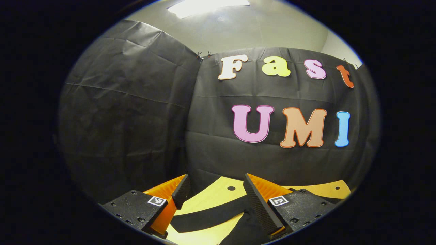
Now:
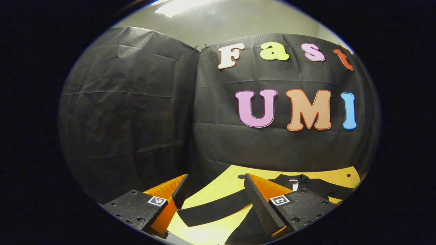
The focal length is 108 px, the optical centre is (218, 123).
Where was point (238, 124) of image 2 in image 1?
[231, 138]
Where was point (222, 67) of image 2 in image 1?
[222, 78]
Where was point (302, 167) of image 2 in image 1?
[291, 182]
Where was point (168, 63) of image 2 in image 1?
[170, 67]
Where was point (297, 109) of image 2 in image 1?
[292, 126]
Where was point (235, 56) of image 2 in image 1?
[237, 68]
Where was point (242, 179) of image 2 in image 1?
[231, 192]
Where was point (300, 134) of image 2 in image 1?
[291, 150]
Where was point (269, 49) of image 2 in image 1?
[272, 64]
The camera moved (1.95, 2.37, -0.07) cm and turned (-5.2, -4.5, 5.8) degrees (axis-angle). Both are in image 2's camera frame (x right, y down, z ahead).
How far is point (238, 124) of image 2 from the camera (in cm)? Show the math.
In image 1: (231, 138)
Lens distortion: small
Corrected for the turn = (231, 138) rotated by (5.2, 4.5, -5.8) degrees = (241, 126)
Shift in x = 241 - 238 = 3 px, too small to triangulate
Depth by eye ≈ 78.4 cm
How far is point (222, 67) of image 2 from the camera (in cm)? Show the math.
In image 1: (222, 78)
Lens distortion: too large to triangulate
Depth by eye ≈ 87.5 cm
